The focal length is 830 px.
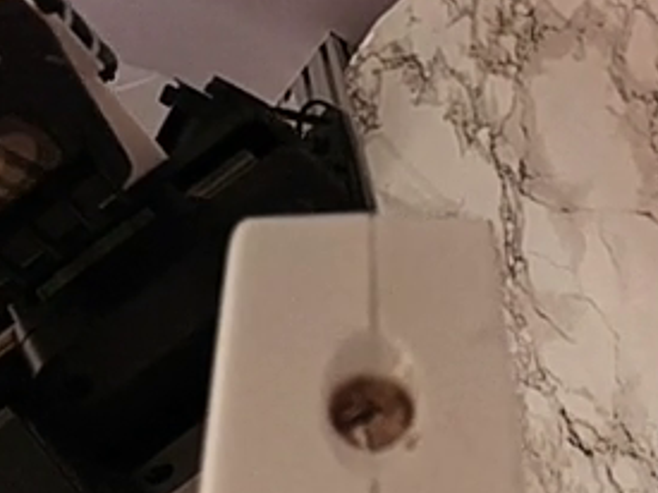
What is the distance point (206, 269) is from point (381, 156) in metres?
0.42

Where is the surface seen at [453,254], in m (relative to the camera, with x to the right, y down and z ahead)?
(0.009, 0.001, 0.059)

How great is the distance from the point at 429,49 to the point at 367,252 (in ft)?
1.77

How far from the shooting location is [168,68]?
74.7 cm

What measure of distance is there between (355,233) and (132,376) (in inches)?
4.48

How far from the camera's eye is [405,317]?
5.6 cm

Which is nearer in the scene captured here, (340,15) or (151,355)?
(151,355)

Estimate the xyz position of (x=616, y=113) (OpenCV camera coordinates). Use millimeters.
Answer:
(141, -62, 385)

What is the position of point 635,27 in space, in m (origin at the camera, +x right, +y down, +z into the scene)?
(0.158, -0.109, 0.393)

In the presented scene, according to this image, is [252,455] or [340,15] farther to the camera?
[340,15]

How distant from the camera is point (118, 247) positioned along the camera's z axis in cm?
16.0

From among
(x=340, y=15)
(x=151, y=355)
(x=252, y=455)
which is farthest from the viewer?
(x=340, y=15)

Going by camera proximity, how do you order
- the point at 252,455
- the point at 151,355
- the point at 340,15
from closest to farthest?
the point at 252,455 → the point at 151,355 → the point at 340,15

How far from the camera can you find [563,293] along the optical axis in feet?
1.22

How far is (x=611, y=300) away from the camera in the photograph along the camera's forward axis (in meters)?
0.34

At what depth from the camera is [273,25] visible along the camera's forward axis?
0.72 metres

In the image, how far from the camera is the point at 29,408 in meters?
0.15

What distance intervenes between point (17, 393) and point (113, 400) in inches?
0.79

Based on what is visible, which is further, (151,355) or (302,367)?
(151,355)

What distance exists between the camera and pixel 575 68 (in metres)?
0.43

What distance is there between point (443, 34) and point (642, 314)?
0.30 m

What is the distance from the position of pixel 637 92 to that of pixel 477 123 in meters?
0.13

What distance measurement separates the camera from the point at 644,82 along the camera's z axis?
1.226 feet
